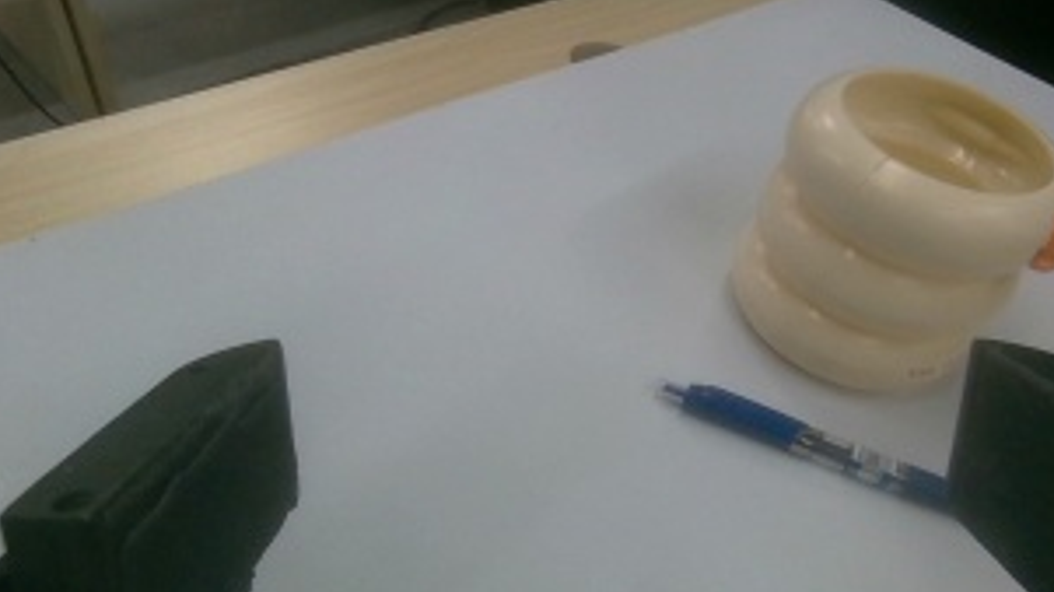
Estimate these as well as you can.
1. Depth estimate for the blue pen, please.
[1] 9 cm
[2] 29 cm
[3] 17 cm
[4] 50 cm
[2]
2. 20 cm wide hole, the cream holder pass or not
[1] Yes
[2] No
[1]
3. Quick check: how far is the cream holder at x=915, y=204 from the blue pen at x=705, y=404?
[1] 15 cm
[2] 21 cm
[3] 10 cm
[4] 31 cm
[3]
